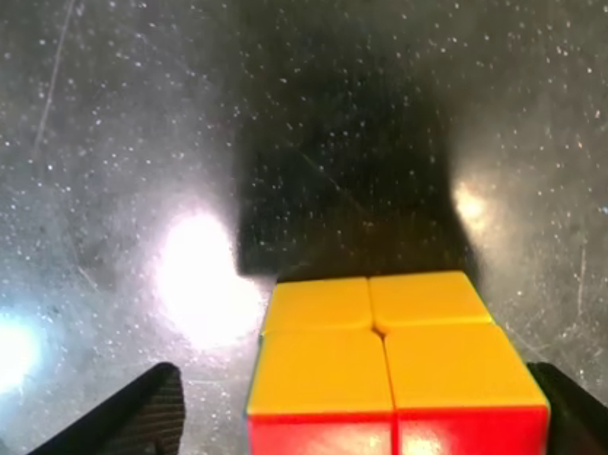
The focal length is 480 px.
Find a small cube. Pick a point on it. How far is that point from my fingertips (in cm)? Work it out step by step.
Where the fingertips would meet: at (322, 377), depth ≈ 9.9 cm
Small cube: at (419, 299), depth ≈ 10.9 cm
Forward = object depth - fingertip depth = 10.9 - 9.9 = 1.0 cm
Right of the fingertips ≈ 2.2 cm
Down from the fingertips ≈ -1.5 cm
Straight-line distance = sqrt(forward^2 + right^2 + down^2) = sqrt(1.0^2 + 2.2^2 + (-1.5)^2) = 2.8 cm
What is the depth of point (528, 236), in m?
0.119
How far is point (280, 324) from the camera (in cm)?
10.4
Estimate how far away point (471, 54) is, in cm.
10.6
